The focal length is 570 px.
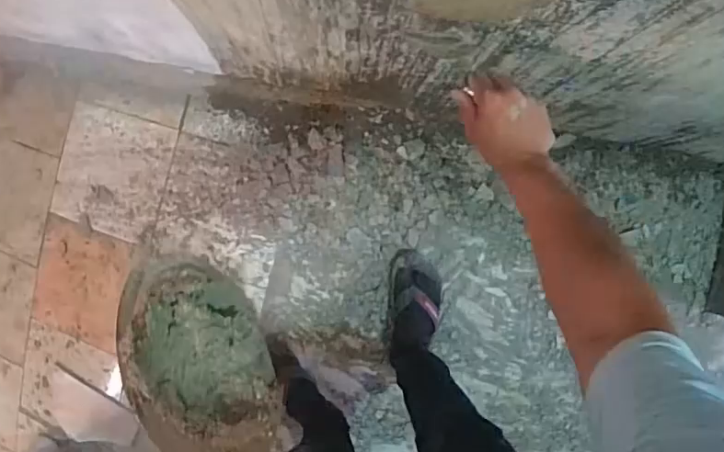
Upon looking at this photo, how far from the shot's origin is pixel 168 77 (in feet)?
3.96

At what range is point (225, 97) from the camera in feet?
4.09

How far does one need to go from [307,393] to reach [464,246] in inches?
19.82

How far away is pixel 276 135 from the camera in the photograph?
126.6 cm

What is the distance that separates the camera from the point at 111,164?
50.14 inches

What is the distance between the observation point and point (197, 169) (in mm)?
1278

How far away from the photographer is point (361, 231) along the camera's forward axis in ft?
4.21

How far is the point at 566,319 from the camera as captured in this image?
0.49 meters

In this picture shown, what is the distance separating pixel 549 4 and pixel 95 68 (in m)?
1.04

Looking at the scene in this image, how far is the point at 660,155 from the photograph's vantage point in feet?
4.10

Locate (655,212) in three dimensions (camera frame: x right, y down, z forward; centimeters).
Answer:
(71.6, -0.9, 125.8)

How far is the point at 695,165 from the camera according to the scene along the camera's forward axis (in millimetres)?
1268

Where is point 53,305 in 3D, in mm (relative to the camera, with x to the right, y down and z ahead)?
(-796, 238, 1311)

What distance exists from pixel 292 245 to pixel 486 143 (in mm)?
752

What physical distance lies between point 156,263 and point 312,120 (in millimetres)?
903

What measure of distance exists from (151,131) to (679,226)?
1.32m

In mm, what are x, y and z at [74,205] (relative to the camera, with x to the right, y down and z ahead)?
(-712, -27, 1281)
